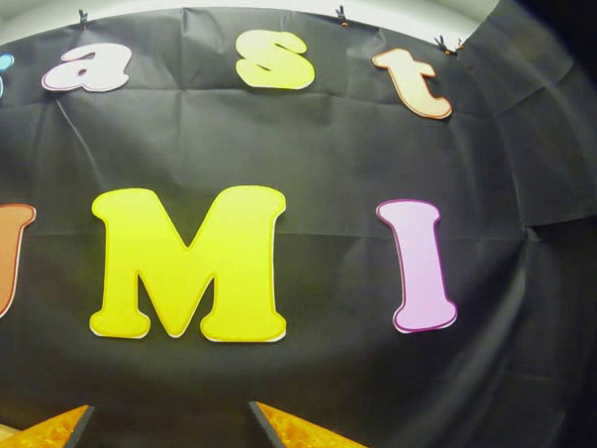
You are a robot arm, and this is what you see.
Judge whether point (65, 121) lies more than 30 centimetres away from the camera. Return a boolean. true
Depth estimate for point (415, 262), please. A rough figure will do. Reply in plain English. From the viewpoint of this photo, point (415, 262) is 64 centimetres away.
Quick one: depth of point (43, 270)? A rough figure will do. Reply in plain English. Point (43, 270) lies at roughly 45 centimetres from the camera.
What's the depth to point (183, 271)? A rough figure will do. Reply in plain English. The z-distance from the camera to point (183, 271) is 51 centimetres.
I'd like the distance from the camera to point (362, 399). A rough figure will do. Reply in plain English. Seen from the camera, point (362, 399) lies at a depth of 57 centimetres.
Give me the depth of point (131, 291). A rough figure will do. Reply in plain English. The distance between the lens and point (131, 291) is 48 centimetres.
